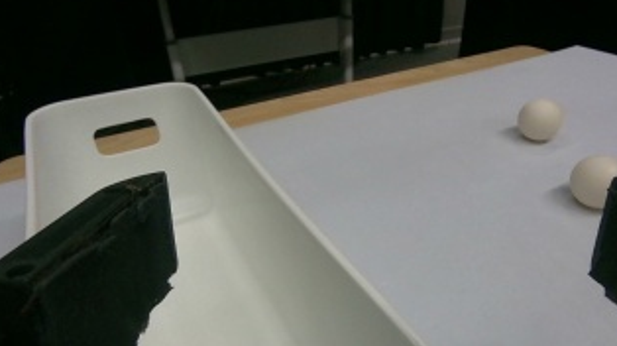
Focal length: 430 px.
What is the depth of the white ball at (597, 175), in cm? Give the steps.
Real size ≈ 3.8 cm
Endpoints: (579, 199), (612, 157)
Size in pixels = √((612 − 579)² + (199 − 157)²) = 53 px
Distance = focal length × real size ÷ size in pixels = 430 × 3.8 ÷ 53 = 30.8 cm
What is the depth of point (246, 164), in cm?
21.3
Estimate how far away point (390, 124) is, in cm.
45.0
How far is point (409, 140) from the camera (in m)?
0.422
